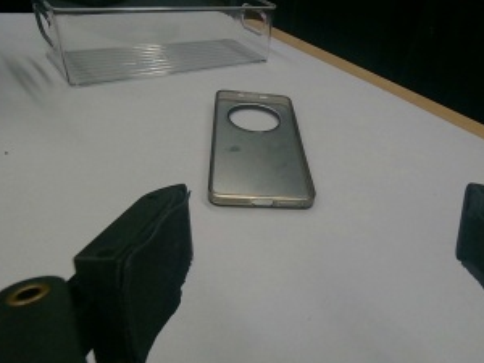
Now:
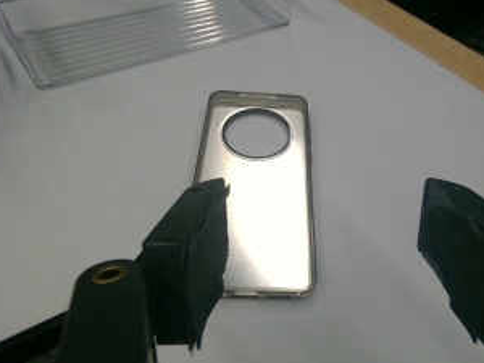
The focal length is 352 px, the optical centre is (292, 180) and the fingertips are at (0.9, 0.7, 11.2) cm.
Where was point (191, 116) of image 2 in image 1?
[201, 107]
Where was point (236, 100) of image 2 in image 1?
[236, 98]
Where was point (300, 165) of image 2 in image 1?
[290, 137]
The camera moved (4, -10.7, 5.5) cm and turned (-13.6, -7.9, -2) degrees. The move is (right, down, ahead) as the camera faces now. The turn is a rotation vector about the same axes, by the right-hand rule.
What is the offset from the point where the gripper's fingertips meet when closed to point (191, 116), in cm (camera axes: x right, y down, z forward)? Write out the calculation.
In image 1: (201, 107)
Lens distortion: small
With the camera's turn undone = (201, 107) rotated by (13.6, 7.9, 2) degrees = (250, 14)
Shift in y = 14 − 116 = -102 px
Pixels from centre = 14 − 180 = -166 px
Depth = (focal length × move down − pixels from centre × move ahead) / shift = (352 × (-10.7) − (-166) × 5.5) / (-102) = (-3766.4 − (-913)) / (-102) = -2853.4 / (-102) = 28.0 cm
Right of the camera = (x − centre x) × depth / focal length = (191 − 292) × 28.0 / 352 = -8.0 cm
Down from the camera = (y − centre y) × depth / focal length = (116 − 180) × 28.0 / 352 = -5.1 cm
Offset = (right, down, depth) − fingertips = (-8.0, -5.1, 28.0) − (0.9, 0.7, 11.2) = (-8.9, -5.8, 16.8) cm
Between the fingers? no
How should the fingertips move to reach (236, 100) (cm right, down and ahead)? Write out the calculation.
In image 1: (236, 98)
Lens distortion: small
With the camera's turn undone = (236, 98) rotated by (13.6, 7.9, 2) degrees = (287, 3)
Shift in y = 3 − 100 = -97 px
Pixels from centre = 3 − 180 = -177 px
Depth = (focal length × move down − pixels from centre × move ahead) / shift = (352 × (-10.7) − (-177) × 5.5) / (-97) = (-3766.4 − (-973.5)) / (-97) = -2792.9 / (-97) = 28.8 cm
Right of the camera = (x − centre x) × depth / focal length = (236 − 292) × 28.8 / 352 = -4.6 cm
Down from the camera = (y − centre y) × depth / focal length = (100 − 180) × 28.8 / 352 = -6.5 cm
Offset = (right, down, depth) − fingertips = (-4.6, -6.5, 28.8) − (0.9, 0.7, 11.2) = (-5.5, -7.2, 17.6) cm
Between the fingers? no
